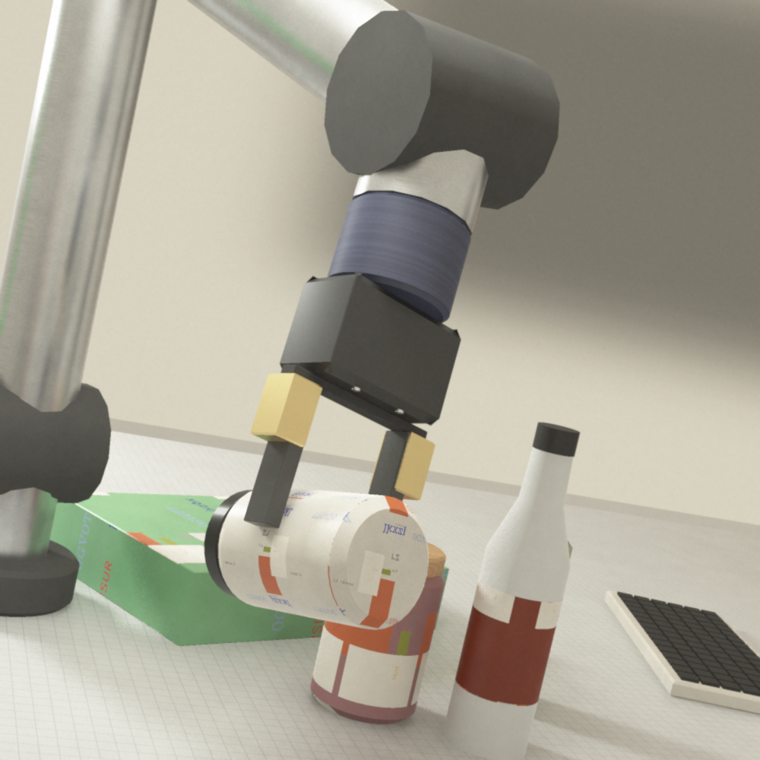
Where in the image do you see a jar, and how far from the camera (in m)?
(322, 557), 0.636 m

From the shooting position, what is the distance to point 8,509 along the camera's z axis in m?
0.960

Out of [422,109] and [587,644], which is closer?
[422,109]

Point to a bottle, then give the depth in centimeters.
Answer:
(515, 609), 87.3 centimeters

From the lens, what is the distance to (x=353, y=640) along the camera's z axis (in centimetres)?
89.2

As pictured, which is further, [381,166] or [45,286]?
[45,286]

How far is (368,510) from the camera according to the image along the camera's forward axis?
25.35 inches

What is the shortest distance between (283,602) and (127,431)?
15.160 ft

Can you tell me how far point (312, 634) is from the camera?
1.062 metres

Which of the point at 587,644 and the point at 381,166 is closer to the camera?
the point at 381,166

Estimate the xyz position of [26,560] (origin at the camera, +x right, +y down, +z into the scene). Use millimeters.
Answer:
(-269, 137, 976)

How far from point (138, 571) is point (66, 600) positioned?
0.196 ft

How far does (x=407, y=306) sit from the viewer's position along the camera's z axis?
2.344 ft

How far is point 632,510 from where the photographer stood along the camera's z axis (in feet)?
19.890

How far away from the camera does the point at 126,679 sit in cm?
88.0

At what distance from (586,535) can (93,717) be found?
1.095 metres

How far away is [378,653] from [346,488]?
863 mm

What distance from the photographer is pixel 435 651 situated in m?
1.101

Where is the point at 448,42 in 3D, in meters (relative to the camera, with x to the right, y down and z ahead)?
(0.038, -0.188, 0.714)
